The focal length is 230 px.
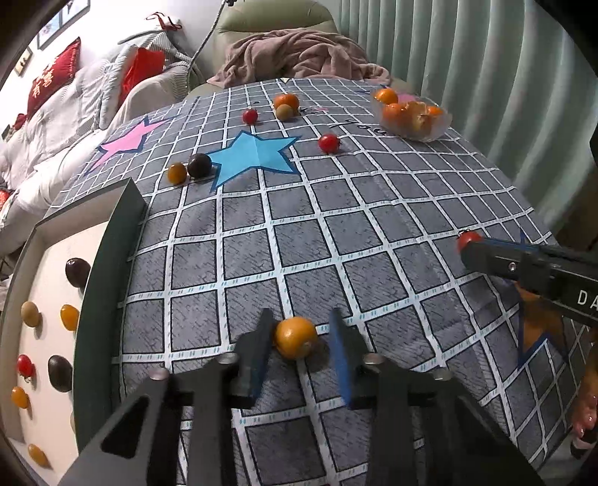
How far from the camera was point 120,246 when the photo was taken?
145mm

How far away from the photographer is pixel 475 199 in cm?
19.8

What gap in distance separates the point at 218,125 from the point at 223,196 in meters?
0.195

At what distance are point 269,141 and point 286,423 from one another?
10.82 inches

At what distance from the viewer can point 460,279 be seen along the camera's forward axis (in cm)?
14.1

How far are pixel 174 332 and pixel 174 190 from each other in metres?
0.148

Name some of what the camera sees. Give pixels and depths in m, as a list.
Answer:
- blue star (254, 151): 0.235 m
- tray (108, 262): 0.127 m
- small orange fruit (295, 337): 0.105 m

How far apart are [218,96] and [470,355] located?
0.612 meters

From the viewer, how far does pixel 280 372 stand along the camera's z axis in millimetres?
111

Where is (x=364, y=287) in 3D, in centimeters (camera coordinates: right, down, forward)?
(4.0, 2.0, 14.1)

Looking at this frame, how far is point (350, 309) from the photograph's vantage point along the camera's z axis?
0.132 m

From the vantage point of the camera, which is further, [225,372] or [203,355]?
[203,355]

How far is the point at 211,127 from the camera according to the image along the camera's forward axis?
0.293 m

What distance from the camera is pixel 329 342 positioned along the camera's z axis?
12.0 cm

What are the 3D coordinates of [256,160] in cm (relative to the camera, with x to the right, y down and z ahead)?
(-4.7, -9.9, 22.3)

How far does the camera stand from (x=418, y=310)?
0.423ft

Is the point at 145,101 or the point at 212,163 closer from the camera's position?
the point at 212,163

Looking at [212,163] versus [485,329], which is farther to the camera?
[212,163]
